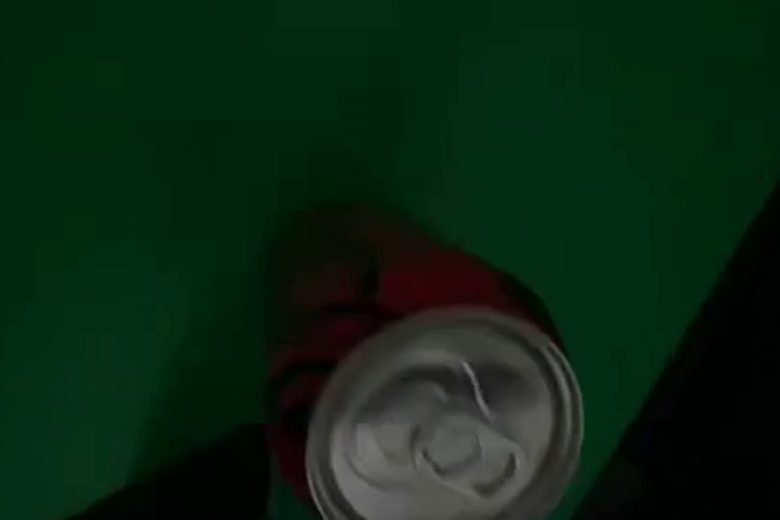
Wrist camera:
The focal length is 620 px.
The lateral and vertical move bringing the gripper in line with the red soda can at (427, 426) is 5 millimetres left and 3 millimetres up.
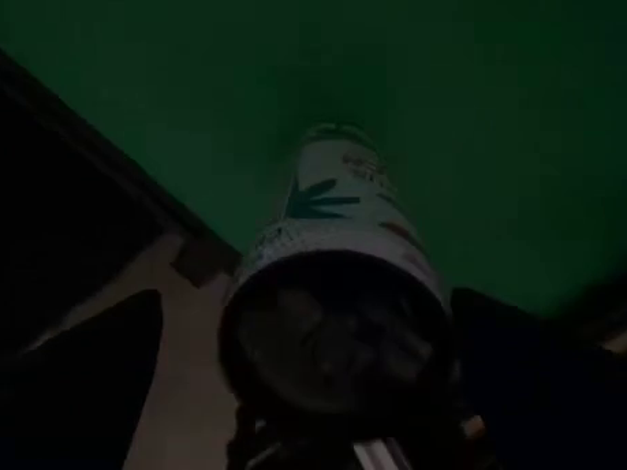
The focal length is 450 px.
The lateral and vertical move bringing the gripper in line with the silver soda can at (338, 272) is 8 millimetres right and 8 millimetres up.
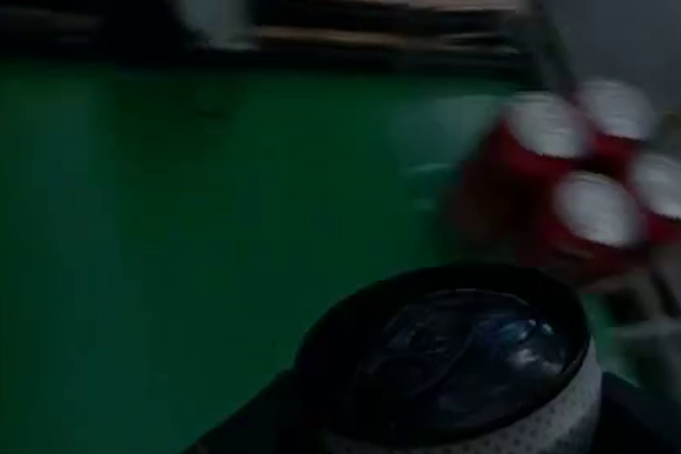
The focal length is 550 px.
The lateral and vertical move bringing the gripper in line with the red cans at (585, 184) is 116 millimetres right and 4 millimetres up.
